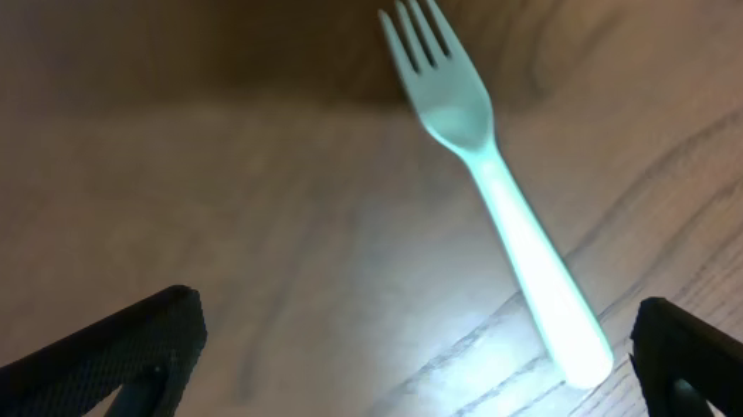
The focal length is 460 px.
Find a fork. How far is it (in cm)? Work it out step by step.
Location: (438, 75)
Opposite edges: (401, 1), (593, 386)
Apparent size = sqrt((593 - 401)**2 + (386 - 1)**2) = 430 px
Actual size ~ 17.0 cm
Depth = focal length * actual size / apparent size = 460 * 17.0 / 430 = 18.2 cm
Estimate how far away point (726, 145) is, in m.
0.178
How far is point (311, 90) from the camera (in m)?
0.169
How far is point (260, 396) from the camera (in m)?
0.182
